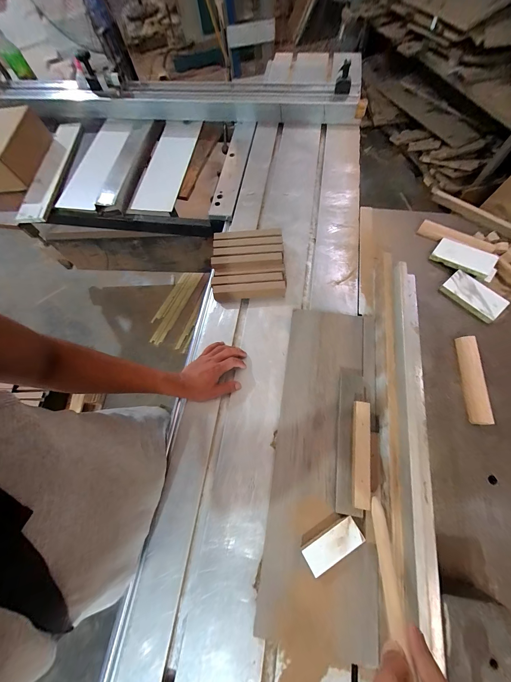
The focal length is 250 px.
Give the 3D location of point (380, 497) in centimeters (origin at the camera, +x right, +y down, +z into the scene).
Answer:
(21.5, 26.9, 42.5)

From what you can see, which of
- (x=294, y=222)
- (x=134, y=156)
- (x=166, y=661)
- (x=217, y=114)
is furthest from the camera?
(x=134, y=156)

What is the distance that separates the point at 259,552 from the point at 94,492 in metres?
0.323

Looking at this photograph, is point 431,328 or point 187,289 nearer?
point 431,328

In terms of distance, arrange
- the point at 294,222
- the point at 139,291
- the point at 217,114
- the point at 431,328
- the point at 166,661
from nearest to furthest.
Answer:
the point at 166,661 → the point at 431,328 → the point at 294,222 → the point at 217,114 → the point at 139,291

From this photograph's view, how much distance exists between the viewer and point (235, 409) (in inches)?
20.65

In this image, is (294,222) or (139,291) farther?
(139,291)

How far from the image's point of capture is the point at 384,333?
505mm

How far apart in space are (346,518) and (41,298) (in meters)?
2.070

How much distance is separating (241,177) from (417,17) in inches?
59.83

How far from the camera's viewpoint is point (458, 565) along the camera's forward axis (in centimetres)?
40.8

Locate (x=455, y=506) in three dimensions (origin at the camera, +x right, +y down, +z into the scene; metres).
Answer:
(0.356, 0.295, 0.440)

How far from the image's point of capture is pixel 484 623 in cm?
34.5

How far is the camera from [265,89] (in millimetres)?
885

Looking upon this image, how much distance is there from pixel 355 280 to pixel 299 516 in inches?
20.59

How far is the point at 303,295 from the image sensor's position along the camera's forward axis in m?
0.624

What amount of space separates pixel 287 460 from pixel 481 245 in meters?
0.702

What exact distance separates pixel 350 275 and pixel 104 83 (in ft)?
3.653

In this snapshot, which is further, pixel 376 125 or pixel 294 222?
pixel 376 125

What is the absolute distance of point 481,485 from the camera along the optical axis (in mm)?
454

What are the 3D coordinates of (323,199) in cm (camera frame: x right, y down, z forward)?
(19.4, -40.4, 70.8)

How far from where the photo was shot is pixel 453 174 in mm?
1457

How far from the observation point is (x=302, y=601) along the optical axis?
0.397 m
